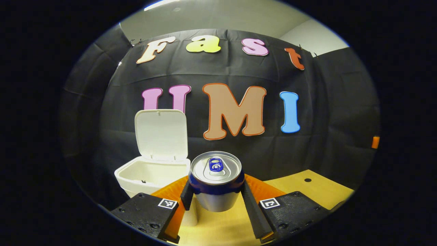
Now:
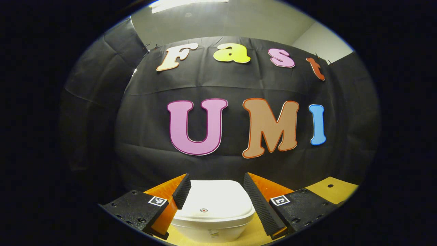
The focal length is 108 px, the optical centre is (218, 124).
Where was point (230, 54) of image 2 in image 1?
[202, 45]
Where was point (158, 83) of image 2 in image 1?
[137, 74]
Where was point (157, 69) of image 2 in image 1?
[137, 62]
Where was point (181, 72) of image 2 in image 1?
[155, 64]
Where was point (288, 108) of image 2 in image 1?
[253, 93]
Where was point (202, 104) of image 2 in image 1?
[170, 90]
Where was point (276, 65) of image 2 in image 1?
[246, 53]
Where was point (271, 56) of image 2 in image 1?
[243, 46]
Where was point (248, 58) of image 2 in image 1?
[219, 48]
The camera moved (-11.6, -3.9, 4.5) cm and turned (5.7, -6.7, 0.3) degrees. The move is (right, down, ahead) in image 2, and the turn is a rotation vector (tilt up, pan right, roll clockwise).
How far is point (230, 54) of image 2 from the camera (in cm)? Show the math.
Match in image 1: (202, 45)
Lens distortion: too large to triangulate
Depth by eye ≈ 54.3 cm
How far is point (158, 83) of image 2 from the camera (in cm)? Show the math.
Match in image 1: (137, 74)
Lens distortion: too large to triangulate
Depth by eye ≈ 53.7 cm
